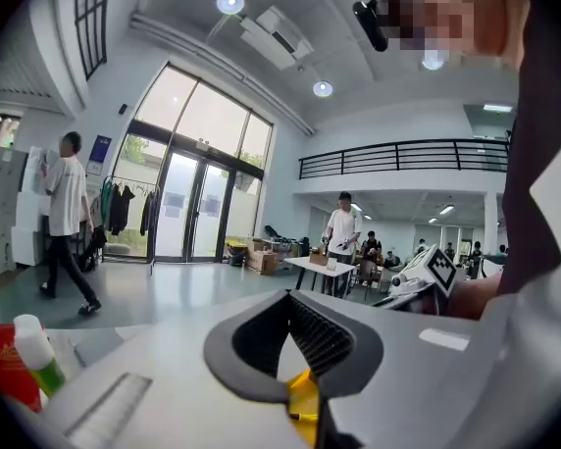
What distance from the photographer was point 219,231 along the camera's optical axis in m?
3.520

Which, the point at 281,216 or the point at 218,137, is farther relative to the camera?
the point at 281,216

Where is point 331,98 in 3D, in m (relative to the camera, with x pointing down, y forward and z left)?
(-4.416, 4.004, -1.778)

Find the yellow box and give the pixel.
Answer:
[305, 404]

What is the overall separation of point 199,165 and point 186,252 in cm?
197.3

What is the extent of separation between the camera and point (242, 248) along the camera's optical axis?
3.627 meters

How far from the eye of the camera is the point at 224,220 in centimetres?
356.1

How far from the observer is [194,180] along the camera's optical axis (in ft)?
9.719

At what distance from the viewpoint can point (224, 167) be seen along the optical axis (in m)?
3.408

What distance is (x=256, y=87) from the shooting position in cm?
301.7

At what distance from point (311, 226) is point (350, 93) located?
506.8 centimetres

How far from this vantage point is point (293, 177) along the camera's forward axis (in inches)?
189.02

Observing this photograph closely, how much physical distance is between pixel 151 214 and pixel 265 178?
2.958 meters

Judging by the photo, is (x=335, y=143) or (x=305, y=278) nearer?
(x=305, y=278)

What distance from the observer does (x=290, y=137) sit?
14.867 feet

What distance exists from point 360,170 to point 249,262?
149.46 inches

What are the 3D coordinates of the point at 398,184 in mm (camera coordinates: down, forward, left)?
(-884, 2738, -2689)

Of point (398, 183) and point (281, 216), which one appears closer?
point (398, 183)
